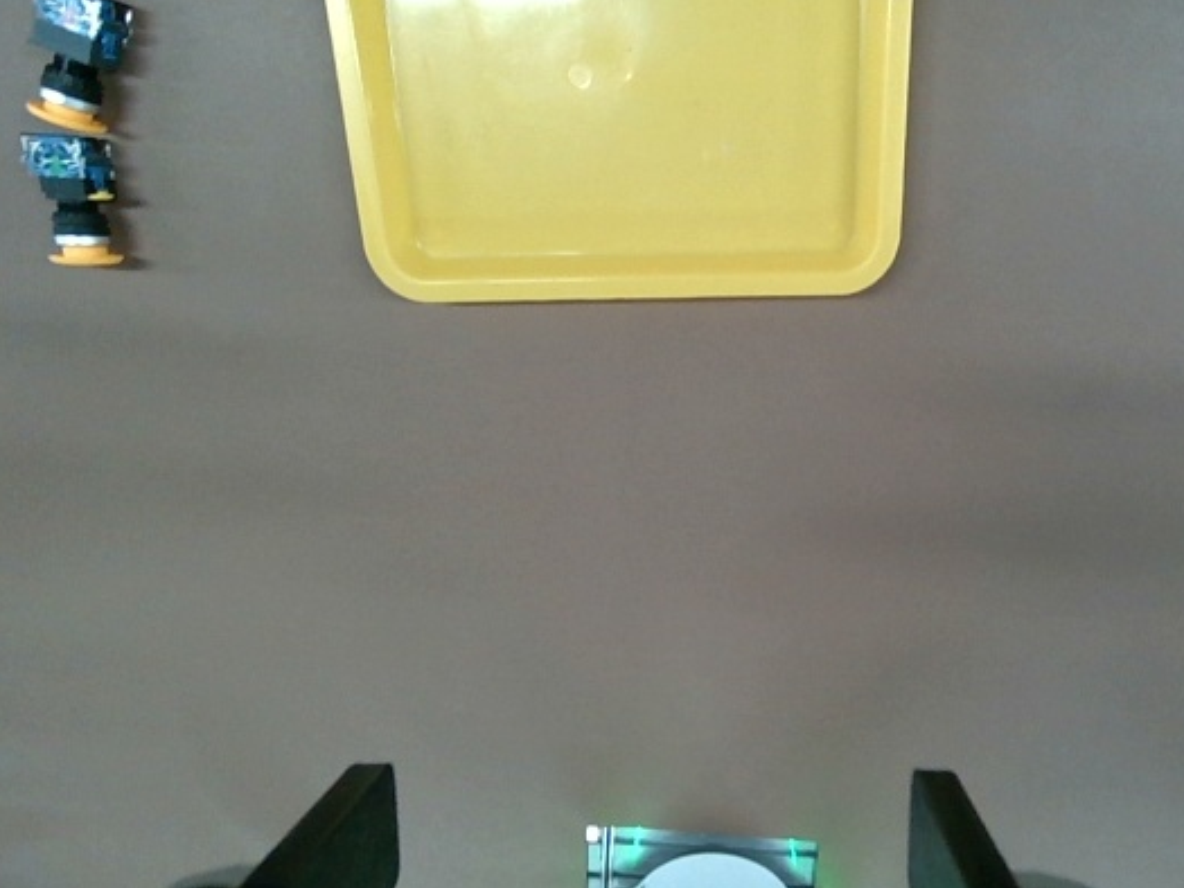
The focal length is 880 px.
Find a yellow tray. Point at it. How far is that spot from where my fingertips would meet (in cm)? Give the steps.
Where the fingertips would meet: at (663, 787), depth ≈ 16.4 cm
Yellow tray: at (596, 111), depth ≈ 54.1 cm
Forward = object depth - fingertip depth = 54.1 - 16.4 = 37.7 cm
Right of the fingertips ≈ -6.6 cm
Down from the fingertips ≈ -28.3 cm
Total distance = sqrt(forward^2 + right^2 + down^2) = sqrt(37.7^2 + (-6.6)^2 + (-28.3)^2) = 47.6 cm
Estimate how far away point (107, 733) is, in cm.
71.5
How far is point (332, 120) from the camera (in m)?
0.546
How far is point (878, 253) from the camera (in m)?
0.552
